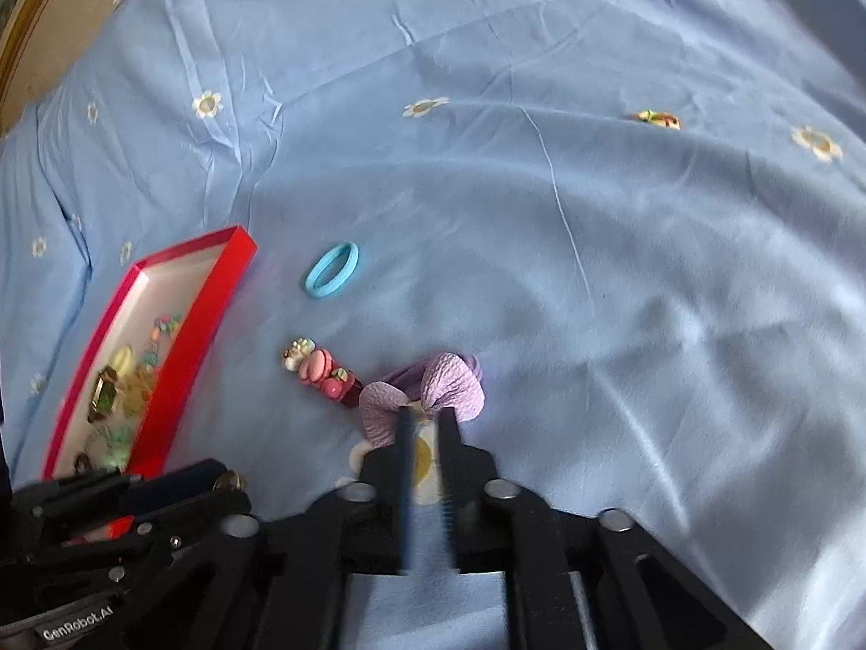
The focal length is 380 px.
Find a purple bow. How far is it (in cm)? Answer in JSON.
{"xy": [450, 381], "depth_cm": 13.0}
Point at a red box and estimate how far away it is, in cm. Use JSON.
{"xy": [191, 278], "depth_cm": 31.3}
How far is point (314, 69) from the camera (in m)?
0.378
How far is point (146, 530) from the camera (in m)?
0.097
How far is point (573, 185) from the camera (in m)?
0.167
